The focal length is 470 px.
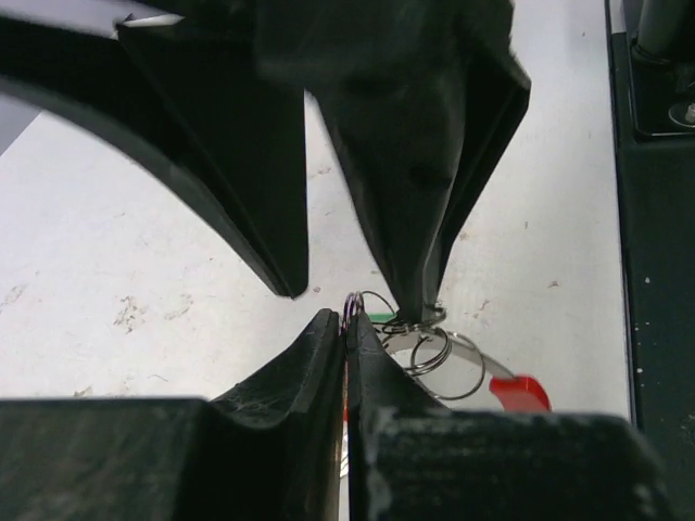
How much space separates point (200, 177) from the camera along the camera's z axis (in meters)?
0.12

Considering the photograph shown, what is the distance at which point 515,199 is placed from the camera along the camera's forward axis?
0.33 meters

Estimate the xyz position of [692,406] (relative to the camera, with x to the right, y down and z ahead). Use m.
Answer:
(0.170, 0.072, 0.223)

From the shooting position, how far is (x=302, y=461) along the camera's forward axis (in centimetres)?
6.5

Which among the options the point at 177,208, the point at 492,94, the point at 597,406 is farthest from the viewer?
the point at 177,208

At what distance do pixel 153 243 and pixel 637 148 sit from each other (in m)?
0.39

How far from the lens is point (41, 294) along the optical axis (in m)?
0.42

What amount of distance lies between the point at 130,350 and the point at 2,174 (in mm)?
393

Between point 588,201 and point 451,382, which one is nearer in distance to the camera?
point 451,382

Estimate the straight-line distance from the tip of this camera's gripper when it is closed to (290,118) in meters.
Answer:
0.07

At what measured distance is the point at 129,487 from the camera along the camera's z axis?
30mm

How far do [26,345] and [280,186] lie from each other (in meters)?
0.35

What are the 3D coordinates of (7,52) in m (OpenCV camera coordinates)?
(-0.057, -0.035, 0.080)

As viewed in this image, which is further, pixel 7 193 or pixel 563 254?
pixel 7 193

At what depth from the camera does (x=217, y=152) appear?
12.0 cm

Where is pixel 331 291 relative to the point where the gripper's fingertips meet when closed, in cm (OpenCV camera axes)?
(-1.0, 0.3, 18.1)

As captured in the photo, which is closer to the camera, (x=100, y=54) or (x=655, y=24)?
(x=100, y=54)

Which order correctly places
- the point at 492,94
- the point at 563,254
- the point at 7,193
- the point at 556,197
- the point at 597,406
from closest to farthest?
the point at 492,94 < the point at 597,406 < the point at 563,254 < the point at 556,197 < the point at 7,193

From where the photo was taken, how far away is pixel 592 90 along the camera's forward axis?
37.3cm

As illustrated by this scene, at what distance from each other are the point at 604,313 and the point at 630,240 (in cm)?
5.6

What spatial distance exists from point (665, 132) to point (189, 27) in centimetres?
33.6

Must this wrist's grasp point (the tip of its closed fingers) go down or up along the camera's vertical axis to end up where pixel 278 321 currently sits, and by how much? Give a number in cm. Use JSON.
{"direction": "down", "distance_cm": 2.4}

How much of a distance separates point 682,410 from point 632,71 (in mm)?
268

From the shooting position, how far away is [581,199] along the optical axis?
0.32 meters

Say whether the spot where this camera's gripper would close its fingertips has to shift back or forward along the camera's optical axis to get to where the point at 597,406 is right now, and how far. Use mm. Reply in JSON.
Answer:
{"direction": "forward", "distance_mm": 87}

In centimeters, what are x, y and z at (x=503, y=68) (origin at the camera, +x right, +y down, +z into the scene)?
(3.6, -4.4, 10.7)

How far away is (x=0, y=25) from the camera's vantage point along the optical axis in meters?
0.08
